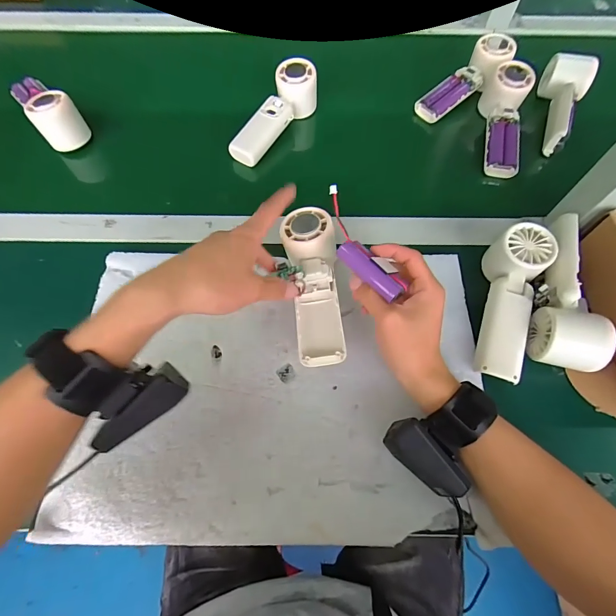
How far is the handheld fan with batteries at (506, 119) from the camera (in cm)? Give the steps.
Edges: (512, 60), (490, 177)
True size: about 16.3 cm
Size in the image = sqrt((512 - 490)^2 + (177 - 60)^2) = 119 px
Focal length: about 350 px
Distance = focal length * true size / size in the image = 350 * 16.3 / 119 = 47.9 cm
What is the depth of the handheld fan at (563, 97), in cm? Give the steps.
Edges: (589, 55), (544, 156)
True size: about 15.7 cm
Size in the image = sqrt((589 - 544)^2 + (156 - 55)^2) = 111 px
Distance = focal length * true size / size in the image = 350 * 15.7 / 111 = 49.5 cm
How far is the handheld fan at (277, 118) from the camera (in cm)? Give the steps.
Edges: (311, 61), (246, 166)
True size: about 17.0 cm
Size in the image = sqrt((311 - 246)^2 + (166 - 61)^2) = 123 px
Distance = focal length * true size / size in the image = 350 * 17.0 / 123 = 48.4 cm
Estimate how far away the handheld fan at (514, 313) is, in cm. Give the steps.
Edges: (530, 222), (484, 374)
True size: about 16.2 cm
Size in the image = sqrt((530 - 484)^2 + (374 - 222)^2) = 159 px
Distance = focal length * true size / size in the image = 350 * 16.2 / 159 = 35.7 cm
